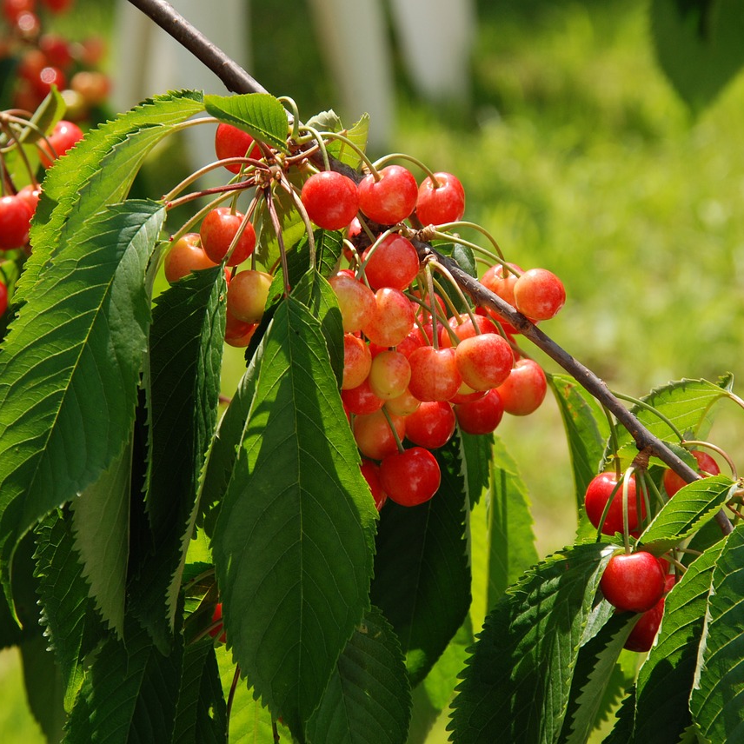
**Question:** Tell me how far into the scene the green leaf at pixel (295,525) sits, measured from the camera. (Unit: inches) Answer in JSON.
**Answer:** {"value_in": 18.4}

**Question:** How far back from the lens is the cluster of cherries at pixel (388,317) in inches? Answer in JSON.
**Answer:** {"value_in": 20.0}

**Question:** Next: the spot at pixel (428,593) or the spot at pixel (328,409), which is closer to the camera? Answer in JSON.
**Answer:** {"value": "spot at pixel (328,409)"}

